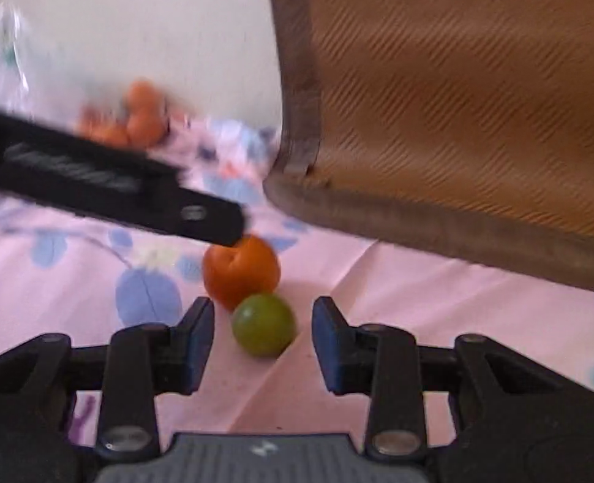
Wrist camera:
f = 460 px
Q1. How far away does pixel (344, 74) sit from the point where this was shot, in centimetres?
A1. 34.9 centimetres

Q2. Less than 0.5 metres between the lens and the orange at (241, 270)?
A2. yes

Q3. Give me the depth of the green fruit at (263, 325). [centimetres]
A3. 19.9 centimetres

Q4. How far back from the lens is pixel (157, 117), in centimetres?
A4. 44.5 centimetres

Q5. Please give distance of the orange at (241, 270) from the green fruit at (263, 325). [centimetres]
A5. 3.4 centimetres

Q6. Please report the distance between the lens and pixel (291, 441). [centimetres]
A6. 5.8 centimetres

